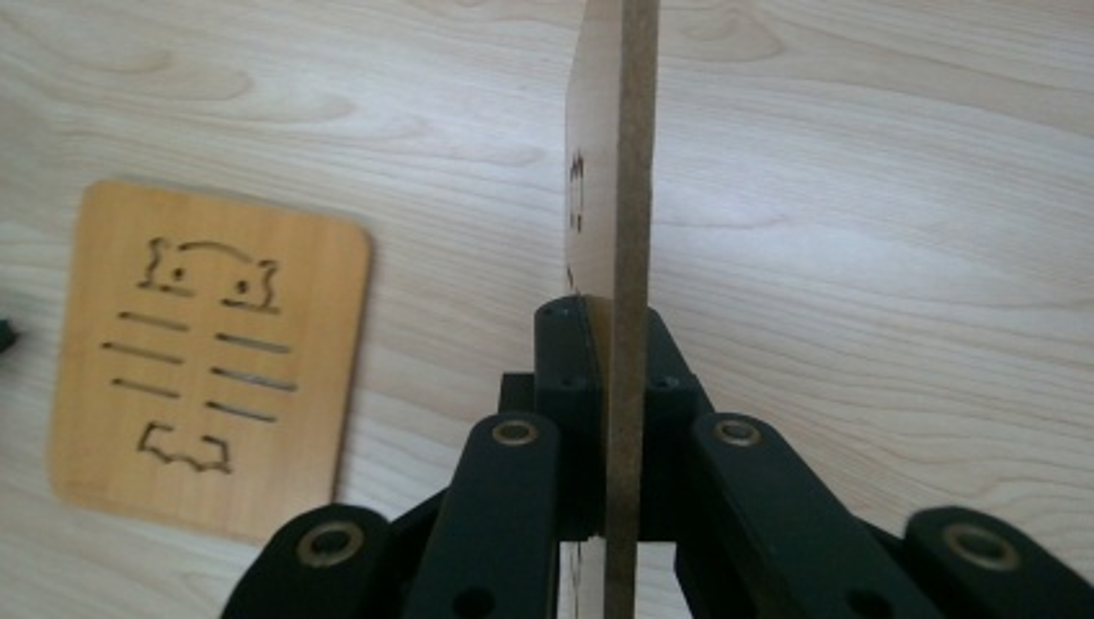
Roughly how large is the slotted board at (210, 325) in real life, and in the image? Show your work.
Physical span: about 14.2 cm
Edges: (178, 523), (230, 202)
Span in pixels = sqrt((230 - 178)^2 + (523 - 202)^2) = 325 px
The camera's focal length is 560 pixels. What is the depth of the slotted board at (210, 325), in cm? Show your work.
Depth = focal length * physical span / span in pixels = 560 * 14.2 / 325 = 24.5 cm
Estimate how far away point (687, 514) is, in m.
0.08
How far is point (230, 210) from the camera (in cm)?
23.8
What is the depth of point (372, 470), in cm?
23.7
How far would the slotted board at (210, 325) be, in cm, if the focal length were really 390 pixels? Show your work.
Depth = focal length * physical span / span in pixels = 390 * 14.2 / 325 = 17.0 cm
